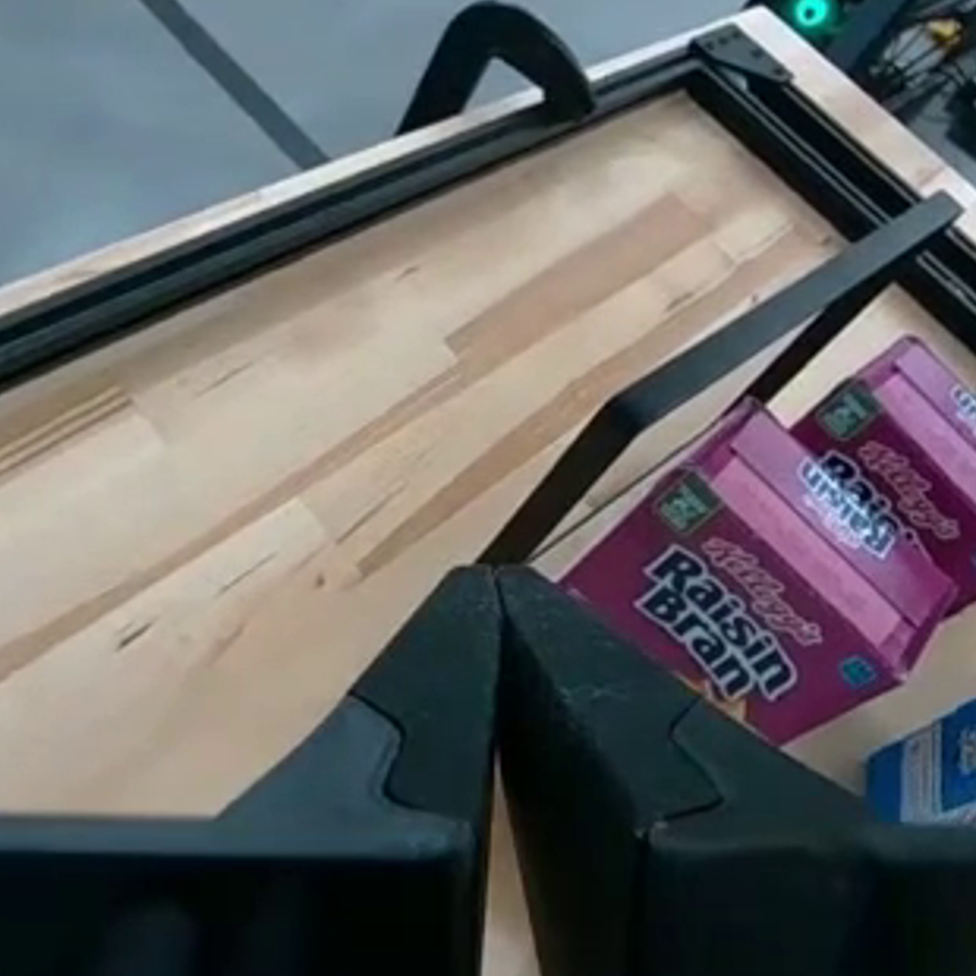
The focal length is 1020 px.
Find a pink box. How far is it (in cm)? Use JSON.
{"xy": [763, 584], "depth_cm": 25.8}
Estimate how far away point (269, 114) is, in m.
1.96
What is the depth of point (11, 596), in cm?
35.1
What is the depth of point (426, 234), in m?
0.53
